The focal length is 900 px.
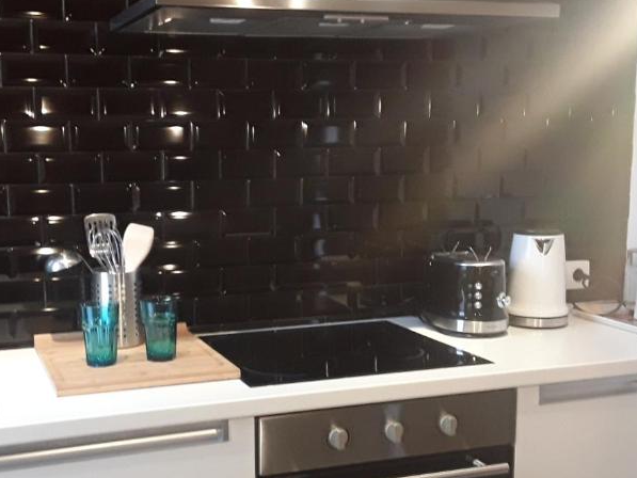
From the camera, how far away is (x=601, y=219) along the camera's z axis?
2.80 metres

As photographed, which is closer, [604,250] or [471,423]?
[471,423]

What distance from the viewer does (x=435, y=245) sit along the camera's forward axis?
2596 mm

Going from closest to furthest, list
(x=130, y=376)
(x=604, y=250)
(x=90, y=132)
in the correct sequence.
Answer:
(x=130, y=376) → (x=90, y=132) → (x=604, y=250)

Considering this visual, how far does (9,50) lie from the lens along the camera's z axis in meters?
2.11

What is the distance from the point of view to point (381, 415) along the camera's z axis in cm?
189

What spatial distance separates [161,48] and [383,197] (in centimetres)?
73

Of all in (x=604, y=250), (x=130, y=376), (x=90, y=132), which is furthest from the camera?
(x=604, y=250)

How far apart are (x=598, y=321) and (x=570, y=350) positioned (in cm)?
37

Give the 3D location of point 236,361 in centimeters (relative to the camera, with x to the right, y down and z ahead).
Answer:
(-19, 28, 206)

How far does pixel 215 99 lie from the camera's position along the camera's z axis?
2.32 m

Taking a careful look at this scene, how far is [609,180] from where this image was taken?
280 centimetres

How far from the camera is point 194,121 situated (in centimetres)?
230

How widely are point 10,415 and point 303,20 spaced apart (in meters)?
1.05

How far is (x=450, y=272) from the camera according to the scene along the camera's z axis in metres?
2.32

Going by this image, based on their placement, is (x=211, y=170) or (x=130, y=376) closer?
(x=130, y=376)

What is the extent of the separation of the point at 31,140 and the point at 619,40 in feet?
5.69

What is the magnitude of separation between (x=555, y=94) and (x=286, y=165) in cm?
86

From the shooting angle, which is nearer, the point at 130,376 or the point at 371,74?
the point at 130,376

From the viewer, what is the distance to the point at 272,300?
2436 millimetres

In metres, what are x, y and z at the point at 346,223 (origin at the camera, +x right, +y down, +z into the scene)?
(0.07, -0.04, 2.50)

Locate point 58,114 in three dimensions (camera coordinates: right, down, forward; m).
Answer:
(-0.63, -0.30, 2.17)

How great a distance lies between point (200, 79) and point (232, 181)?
0.27 meters
